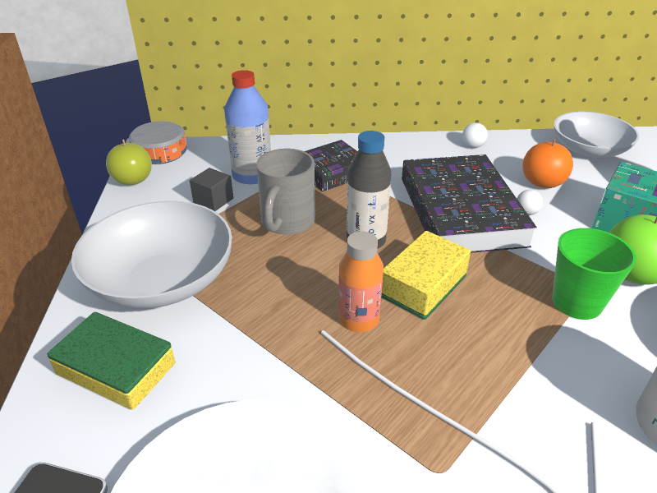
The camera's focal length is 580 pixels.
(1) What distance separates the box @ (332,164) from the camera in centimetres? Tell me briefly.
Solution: Looks like 83.3 cm.
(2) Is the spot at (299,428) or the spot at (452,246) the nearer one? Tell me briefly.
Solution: The spot at (299,428) is closer.
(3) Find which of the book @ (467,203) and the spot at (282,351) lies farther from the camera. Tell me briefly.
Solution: The more distant is the book @ (467,203).
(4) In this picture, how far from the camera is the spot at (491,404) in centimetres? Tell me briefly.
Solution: Roughly 54.4 cm.
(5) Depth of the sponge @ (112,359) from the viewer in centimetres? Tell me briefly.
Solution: 54.9 cm, roughly.
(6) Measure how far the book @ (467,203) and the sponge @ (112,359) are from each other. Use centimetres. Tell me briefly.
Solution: Roughly 46.5 cm.
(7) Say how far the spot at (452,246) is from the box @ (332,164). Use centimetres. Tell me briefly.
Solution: roughly 24.6 cm
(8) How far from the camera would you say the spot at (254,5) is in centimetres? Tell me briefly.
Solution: 102.6 cm, roughly.
